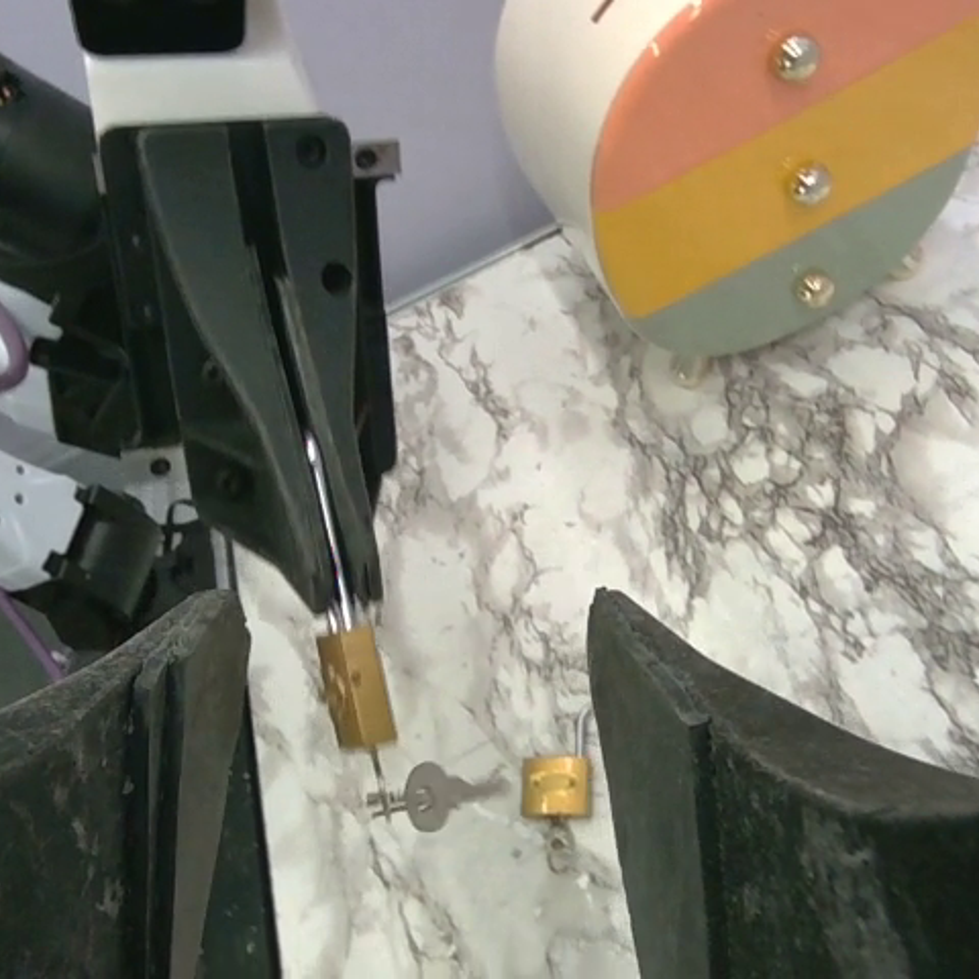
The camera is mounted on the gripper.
### Suppose the small silver key at <423, 792> were placed in the padlock at <357, 686>'s spot. Would it appear larger in the camera image than it does now?
yes

### Were the two exactly the same model, which would appear bigger in this gripper's view, the padlock at <357, 686> or the small silver key at <423, 792>?
the padlock

